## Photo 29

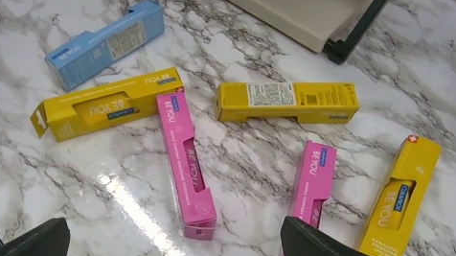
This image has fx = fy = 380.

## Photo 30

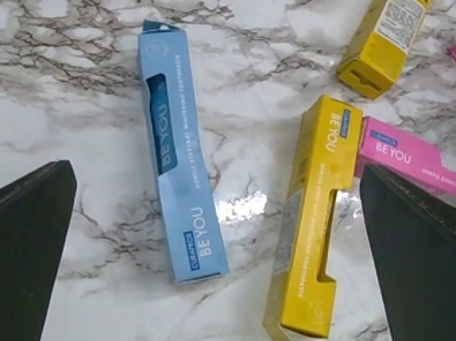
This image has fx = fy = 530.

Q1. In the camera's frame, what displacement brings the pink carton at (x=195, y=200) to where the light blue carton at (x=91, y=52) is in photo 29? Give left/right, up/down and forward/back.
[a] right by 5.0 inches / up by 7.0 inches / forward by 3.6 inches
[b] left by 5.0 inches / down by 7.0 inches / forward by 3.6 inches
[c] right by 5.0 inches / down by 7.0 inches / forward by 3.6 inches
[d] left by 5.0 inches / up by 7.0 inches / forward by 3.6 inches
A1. [d] left by 5.0 inches / up by 7.0 inches / forward by 3.6 inches

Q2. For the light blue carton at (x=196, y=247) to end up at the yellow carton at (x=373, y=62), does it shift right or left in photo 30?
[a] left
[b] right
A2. [b] right

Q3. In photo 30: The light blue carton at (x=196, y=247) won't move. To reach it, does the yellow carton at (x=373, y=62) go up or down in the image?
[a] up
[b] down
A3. [b] down

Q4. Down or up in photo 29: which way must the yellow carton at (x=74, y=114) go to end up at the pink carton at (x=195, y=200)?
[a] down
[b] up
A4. [a] down

